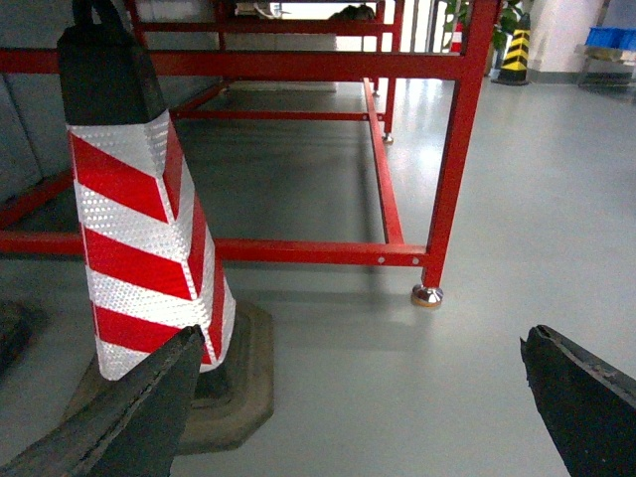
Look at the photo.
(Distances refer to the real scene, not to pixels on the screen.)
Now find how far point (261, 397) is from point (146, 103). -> Estimated: 20.4 in.
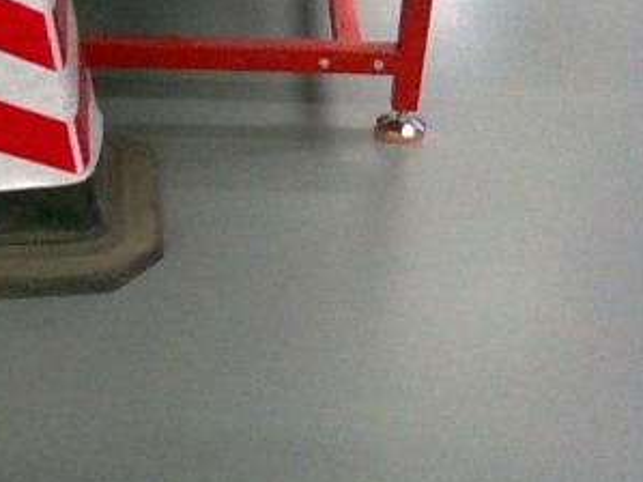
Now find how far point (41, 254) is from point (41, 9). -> Estimated: 11.4 in.
